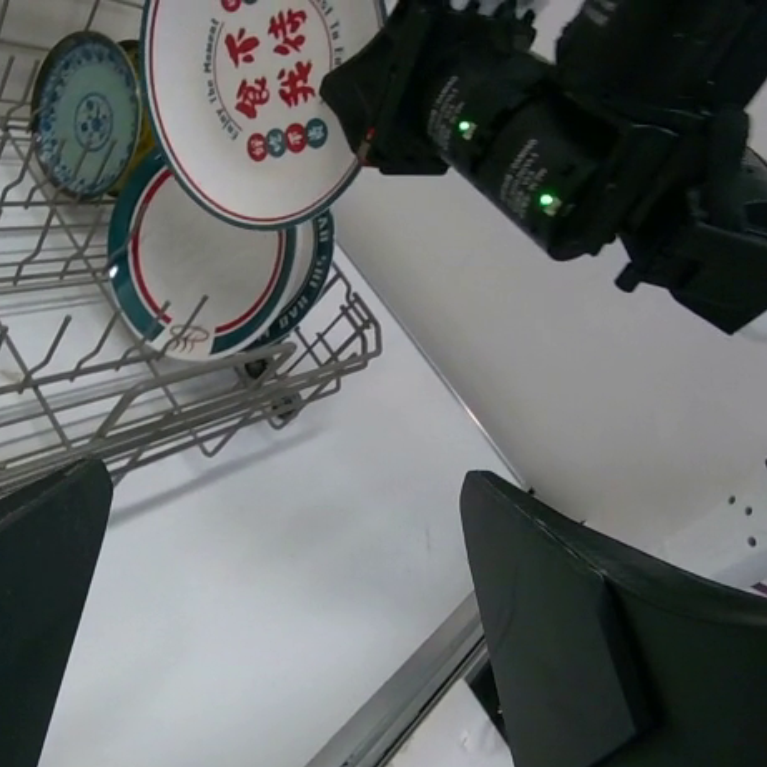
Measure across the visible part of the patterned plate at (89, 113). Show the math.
True size ≈ 14.9 cm
Edges: (75, 197), (97, 32)
Apparent size = sqrt((97 - 75)^2 + (197 - 32)^2) = 166 px
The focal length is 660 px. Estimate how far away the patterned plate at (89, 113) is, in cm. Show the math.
Distance = focal length * true size / apparent size = 660 * 14.9 / 166 = 59.2 cm
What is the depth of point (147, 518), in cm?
53.2
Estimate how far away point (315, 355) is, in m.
0.752
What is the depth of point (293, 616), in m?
0.557
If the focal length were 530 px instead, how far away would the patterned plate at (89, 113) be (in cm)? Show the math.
Distance = focal length * true size / apparent size = 530 * 14.9 / 166 = 47.6 cm
